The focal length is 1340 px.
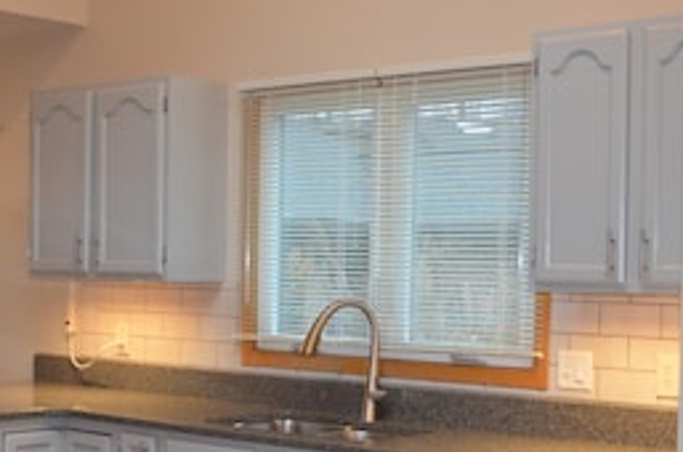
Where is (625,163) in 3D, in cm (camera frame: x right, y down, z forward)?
(77, -17, 370)

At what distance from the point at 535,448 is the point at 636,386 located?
37 cm

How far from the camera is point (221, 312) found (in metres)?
5.20

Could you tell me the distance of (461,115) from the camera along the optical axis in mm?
4475

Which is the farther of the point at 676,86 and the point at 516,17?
the point at 516,17

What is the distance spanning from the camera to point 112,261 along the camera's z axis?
5.05m

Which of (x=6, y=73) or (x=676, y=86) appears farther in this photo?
(x=6, y=73)

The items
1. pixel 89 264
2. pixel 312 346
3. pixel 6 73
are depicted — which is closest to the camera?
pixel 312 346

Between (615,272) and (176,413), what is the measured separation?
1739 mm

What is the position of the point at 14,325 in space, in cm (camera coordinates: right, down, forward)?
(-148, 45, 599)

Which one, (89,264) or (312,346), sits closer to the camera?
(312,346)

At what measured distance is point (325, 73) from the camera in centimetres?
483

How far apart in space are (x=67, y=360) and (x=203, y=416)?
132 cm

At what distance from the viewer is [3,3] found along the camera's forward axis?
17.8ft

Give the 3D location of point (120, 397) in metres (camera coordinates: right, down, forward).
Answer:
(-0.87, 0.67, 5.20)

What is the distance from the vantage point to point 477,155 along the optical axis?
4.42m

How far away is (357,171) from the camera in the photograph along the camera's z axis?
4.75 m

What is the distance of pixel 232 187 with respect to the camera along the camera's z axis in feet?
16.8

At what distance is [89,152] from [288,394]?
3.94ft

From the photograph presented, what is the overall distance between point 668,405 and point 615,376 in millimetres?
210

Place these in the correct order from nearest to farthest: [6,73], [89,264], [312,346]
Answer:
1. [312,346]
2. [89,264]
3. [6,73]

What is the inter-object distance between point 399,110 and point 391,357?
85 cm

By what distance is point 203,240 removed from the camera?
199 inches
